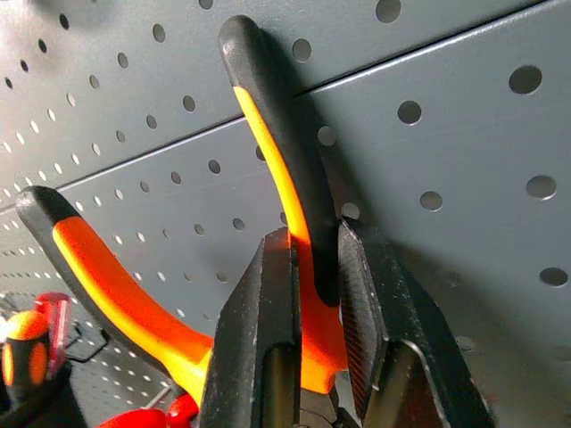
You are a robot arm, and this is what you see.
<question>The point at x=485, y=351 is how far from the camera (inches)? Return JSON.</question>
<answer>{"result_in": 4.4}</answer>
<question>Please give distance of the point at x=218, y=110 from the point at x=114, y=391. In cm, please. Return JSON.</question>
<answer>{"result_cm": 34.5}</answer>
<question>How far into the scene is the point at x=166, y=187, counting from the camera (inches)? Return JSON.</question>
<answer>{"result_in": 6.0}</answer>
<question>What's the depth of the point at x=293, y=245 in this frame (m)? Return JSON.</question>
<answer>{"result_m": 0.089}</answer>
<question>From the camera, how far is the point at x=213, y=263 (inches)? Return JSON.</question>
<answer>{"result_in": 6.3}</answer>
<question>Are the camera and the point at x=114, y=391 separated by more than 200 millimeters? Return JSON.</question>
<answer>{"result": true}</answer>
